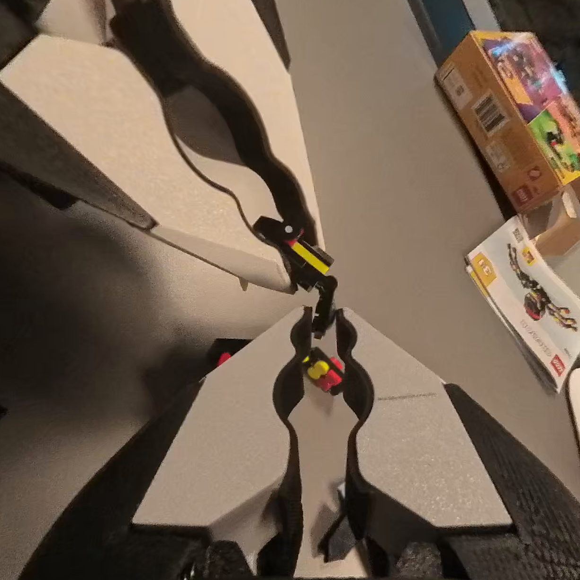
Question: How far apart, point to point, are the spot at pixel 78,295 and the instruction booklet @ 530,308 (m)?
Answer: Looks like 0.334 meters.

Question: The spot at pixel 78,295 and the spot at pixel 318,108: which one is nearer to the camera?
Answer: The spot at pixel 78,295 is nearer the lens.

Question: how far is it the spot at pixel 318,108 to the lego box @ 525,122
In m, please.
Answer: Roughly 0.188 meters in a straight line.

